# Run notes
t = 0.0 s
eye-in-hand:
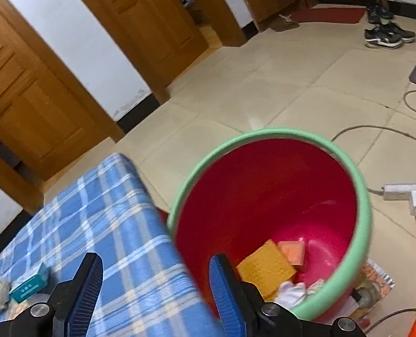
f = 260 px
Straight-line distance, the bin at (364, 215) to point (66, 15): 185 centimeters.
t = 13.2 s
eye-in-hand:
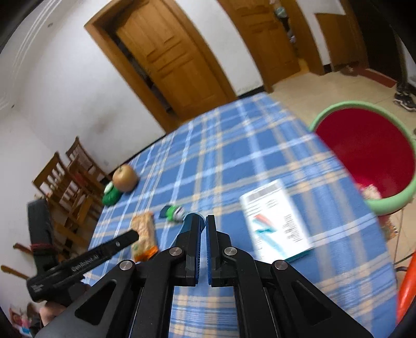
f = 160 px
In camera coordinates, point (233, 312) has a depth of 11 centimeters.
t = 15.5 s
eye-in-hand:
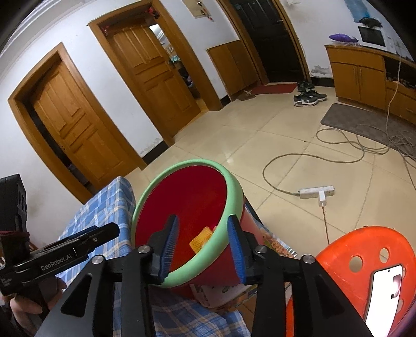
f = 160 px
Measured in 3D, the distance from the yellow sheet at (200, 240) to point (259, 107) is 170 centimeters.
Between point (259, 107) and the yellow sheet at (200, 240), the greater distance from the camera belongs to point (259, 107).
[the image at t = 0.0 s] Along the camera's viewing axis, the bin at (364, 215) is 20 centimeters out.
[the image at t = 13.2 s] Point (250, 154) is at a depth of 25 centimeters.
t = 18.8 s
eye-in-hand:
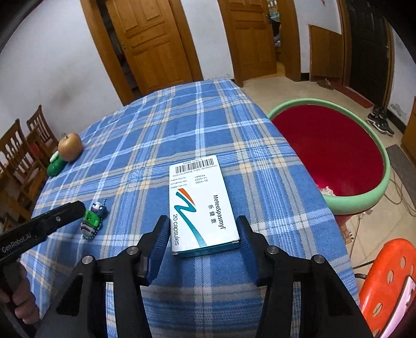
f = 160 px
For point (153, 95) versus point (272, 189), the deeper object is point (153, 95).
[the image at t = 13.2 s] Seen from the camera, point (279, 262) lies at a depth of 7 centimeters.
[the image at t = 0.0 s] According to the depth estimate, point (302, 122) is 114 centimeters from the camera.
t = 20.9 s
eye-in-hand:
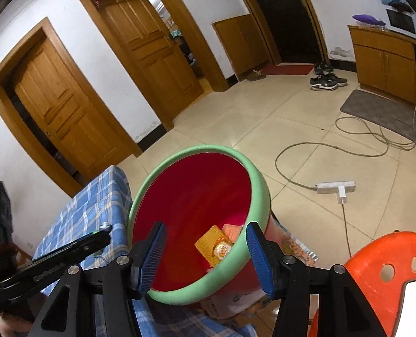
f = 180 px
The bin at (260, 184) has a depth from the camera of 19 centimeters.
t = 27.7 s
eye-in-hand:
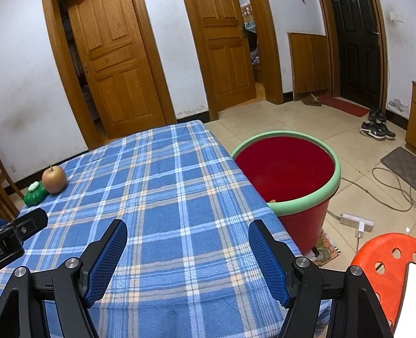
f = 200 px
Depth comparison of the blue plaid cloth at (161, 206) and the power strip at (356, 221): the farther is the power strip.
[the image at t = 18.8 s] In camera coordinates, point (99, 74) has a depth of 122 centimeters.
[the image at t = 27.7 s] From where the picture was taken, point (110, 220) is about 29 centimeters away.
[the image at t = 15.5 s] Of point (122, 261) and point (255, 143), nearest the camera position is point (122, 261).
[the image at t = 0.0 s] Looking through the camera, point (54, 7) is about 126 centimeters away.
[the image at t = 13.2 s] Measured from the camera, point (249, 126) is 30 centimeters away.
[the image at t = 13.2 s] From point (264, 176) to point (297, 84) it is 199 centimeters.
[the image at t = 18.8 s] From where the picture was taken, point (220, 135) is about 21 centimeters away.
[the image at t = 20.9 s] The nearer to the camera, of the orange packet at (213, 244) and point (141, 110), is the orange packet at (213, 244).
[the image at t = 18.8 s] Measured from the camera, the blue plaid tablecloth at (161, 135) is 24 centimeters away.
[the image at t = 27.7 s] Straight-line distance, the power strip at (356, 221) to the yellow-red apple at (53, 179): 113 centimeters.
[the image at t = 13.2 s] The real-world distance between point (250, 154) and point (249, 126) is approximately 9 centimeters.
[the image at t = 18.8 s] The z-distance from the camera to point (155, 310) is 9 centimeters.
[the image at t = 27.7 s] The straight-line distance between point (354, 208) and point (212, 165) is 91 centimeters.
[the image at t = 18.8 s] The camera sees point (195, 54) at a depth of 133 centimeters.
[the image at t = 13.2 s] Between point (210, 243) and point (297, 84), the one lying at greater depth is point (297, 84).
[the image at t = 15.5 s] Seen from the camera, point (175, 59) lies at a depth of 231 centimeters.
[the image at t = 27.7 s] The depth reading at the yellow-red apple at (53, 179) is 37 centimeters.
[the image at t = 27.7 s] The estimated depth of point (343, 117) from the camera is 173 centimeters.
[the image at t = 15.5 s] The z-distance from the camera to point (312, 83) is 152 centimeters.
